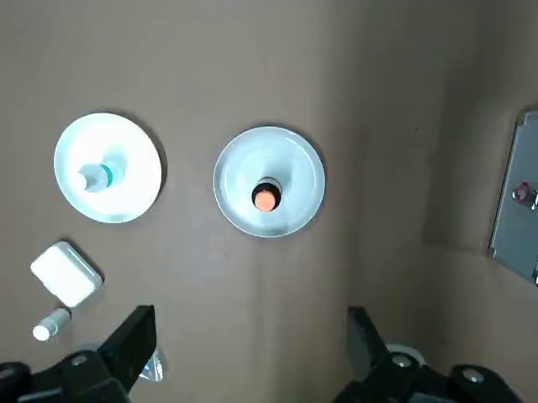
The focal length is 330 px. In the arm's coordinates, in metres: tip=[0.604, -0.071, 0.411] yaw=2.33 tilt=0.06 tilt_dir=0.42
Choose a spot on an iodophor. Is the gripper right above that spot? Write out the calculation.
Iodophor: at (266, 199)
Spot straight below the gripper: (272, 202)
Error right in the picture ≈ -0.008 m
Error up in the picture ≈ 0.003 m
Picture right, in the arm's axes = (cos(yaw), sin(yaw)) = (cos(2.33), sin(2.33)) = (-0.688, 0.725)
Picture up, in the arm's axes = (-sin(yaw), cos(yaw)) = (-0.725, -0.688)
Move = error right × picture right + error up × picture up = -0.008 × (-0.688, 0.725) + 0.003 × (-0.725, -0.688) = (0.003, -0.008) m
Goal = tip + move = (0.604, -0.071) + (0.003, -0.008) = (0.607, -0.079) m
Distance to move = √(0.003² + (-0.008)²) = 0.009 m
Lined up (within 0.02 m)? 0.009 < 0.02, so yes
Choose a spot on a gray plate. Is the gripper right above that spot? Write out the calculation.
Gray plate: at (233, 211)
Spot straight below the gripper: (272, 202)
Error right in the picture ≈ -0.071 m
Error up in the picture ≈ -0.032 m
Picture right, in the arm's axes = (cos(yaw), sin(yaw)) = (cos(2.33), sin(2.33)) = (-0.688, 0.725)
Picture up, in the arm's axes = (-sin(yaw), cos(yaw)) = (-0.725, -0.688)
Move = error right × picture right + error up × picture up = -0.071 × (-0.688, 0.725) + (-0.032) × (-0.725, -0.688) = (0.072, -0.029) m
Goal = tip + move = (0.604, -0.071) + (0.072, -0.029) = (0.676, -0.100) m
Distance to move = √(0.072² + (-0.029)²) = 0.078 m
Lined up (within 0.02 m)? 0.078 ≥ 0.02, so no
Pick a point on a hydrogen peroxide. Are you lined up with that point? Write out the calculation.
Hydrogen peroxide: at (95, 178)
Spot straight below the gripper: (272, 202)
Error right in the picture ≈ -0.276 m
Error up in the picture ≈ 0.032 m
Picture right, in the arm's axes = (cos(yaw), sin(yaw)) = (cos(2.33), sin(2.33)) = (-0.688, 0.725)
Picture up, in the arm's axes = (-sin(yaw), cos(yaw)) = (-0.725, -0.688)
Move = error right × picture right + error up × picture up = -0.276 × (-0.688, 0.725) + 0.032 × (-0.725, -0.688) = (0.167, -0.222) m
Goal = tip + move = (0.604, -0.071) + (0.167, -0.222) = (0.771, -0.293) m
Distance to move = √(0.167² + (-0.222)²) = 0.278 m
Lined up (within 0.02 m)? 0.278 ≥ 0.02, so no
